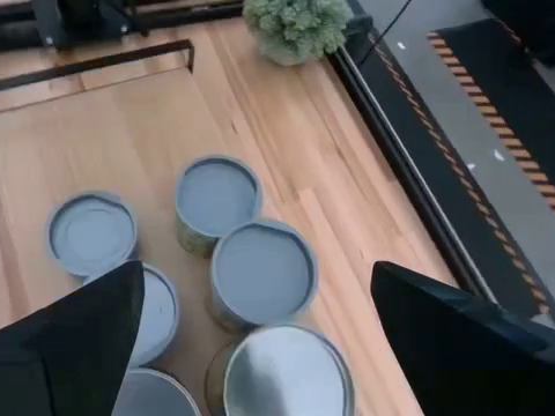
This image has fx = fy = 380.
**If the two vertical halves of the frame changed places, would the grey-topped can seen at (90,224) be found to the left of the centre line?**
no

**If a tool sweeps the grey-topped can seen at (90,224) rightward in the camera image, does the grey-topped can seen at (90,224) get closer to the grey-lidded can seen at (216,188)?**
yes

